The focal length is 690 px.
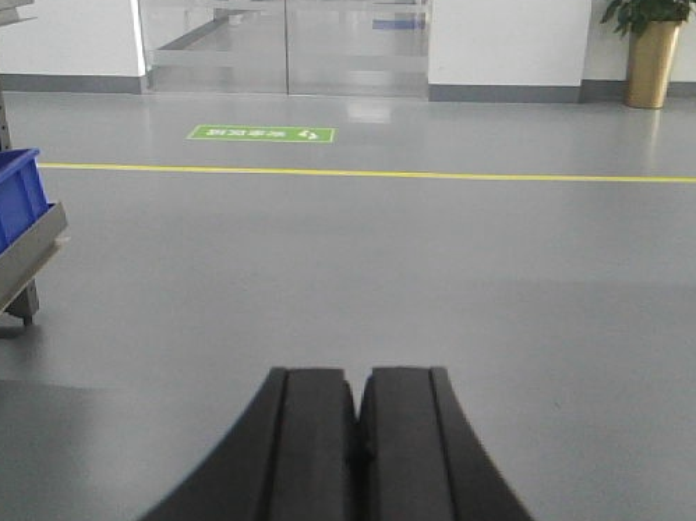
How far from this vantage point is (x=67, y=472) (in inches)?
54.87

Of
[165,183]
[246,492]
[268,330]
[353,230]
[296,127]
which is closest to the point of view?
[246,492]

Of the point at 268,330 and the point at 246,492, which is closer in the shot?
the point at 246,492

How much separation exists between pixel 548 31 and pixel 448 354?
2.897m

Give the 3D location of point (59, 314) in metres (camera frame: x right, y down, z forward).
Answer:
(-0.793, 0.146, 1.918)

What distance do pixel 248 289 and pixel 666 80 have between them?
10.392 feet

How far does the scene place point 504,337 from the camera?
183.2 cm

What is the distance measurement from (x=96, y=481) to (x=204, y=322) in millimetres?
575

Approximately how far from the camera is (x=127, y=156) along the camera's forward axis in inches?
123.68

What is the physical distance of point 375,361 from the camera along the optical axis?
171.3cm

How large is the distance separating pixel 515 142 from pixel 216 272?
1.879 metres

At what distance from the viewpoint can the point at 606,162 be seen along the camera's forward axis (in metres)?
3.146

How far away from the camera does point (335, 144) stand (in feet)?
11.002

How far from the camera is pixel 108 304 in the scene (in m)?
1.959

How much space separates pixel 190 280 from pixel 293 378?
201.0 cm

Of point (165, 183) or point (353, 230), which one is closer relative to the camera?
point (353, 230)

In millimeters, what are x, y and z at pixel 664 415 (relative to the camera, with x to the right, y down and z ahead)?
(702, 343, 1569)

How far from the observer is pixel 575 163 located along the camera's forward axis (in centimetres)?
312.0

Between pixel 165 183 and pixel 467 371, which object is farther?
pixel 165 183

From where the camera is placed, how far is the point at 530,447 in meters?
1.471

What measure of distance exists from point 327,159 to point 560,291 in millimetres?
1424

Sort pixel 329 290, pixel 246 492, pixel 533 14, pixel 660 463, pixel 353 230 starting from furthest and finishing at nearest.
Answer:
pixel 533 14 → pixel 353 230 → pixel 329 290 → pixel 660 463 → pixel 246 492

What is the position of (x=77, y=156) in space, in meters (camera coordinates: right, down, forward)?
(-1.234, -0.475, 3.135)
